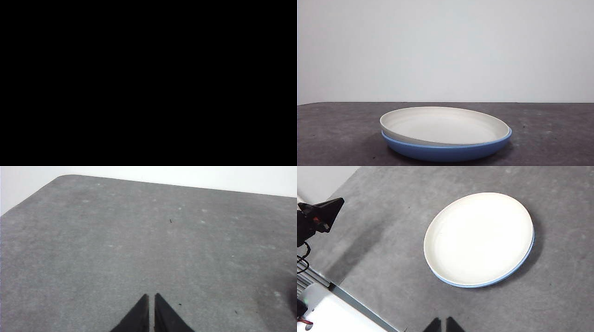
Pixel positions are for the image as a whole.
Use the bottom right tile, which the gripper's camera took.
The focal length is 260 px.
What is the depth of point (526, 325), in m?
0.382
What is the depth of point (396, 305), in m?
0.490
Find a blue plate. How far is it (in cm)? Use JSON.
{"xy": [507, 275], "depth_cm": 41.1}
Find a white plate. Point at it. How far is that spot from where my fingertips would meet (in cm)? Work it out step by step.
Where the fingertips would meet: at (444, 326), depth ≈ 12.3 cm
White plate: at (480, 237), depth ≈ 49.4 cm
Forward = object depth - fingertip depth = 49.4 - 12.3 = 37.1 cm
Right of the fingertips ≈ 7.1 cm
Down from the fingertips ≈ -7.9 cm
Distance = √(forward² + right² + down²) = √(37.1² + 7.1² + (-7.9)²) = 38.6 cm
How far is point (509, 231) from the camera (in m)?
0.477
